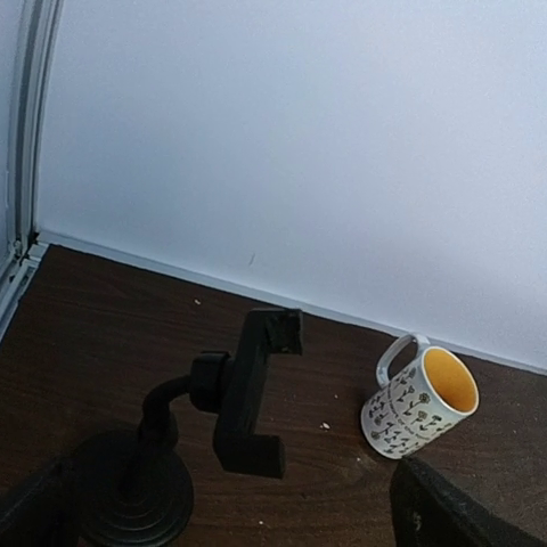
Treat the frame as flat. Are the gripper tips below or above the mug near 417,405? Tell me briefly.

In the frame, the gripper tips are below the mug near 417,405.

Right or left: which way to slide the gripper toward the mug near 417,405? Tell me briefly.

Right, I think.

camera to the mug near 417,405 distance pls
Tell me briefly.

Maybe 0.345m.

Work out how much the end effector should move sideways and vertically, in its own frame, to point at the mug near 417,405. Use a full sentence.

It's 0.183m to the right and 0.166m down in the gripper's frame.

